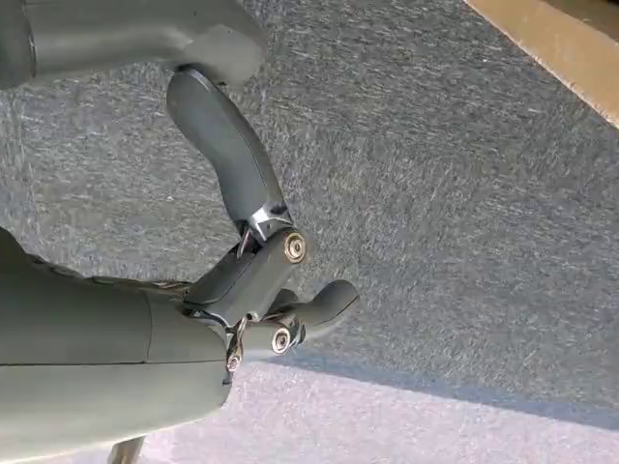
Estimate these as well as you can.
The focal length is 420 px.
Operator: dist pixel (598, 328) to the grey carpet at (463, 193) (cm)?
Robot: 61.4 centimeters.
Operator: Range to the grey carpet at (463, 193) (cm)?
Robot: 90.5 centimeters.
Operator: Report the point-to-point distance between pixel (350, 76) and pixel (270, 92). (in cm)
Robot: 14.7 centimeters.
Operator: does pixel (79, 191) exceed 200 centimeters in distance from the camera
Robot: No.
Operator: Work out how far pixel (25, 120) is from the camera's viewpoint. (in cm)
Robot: 79.9 centimeters.
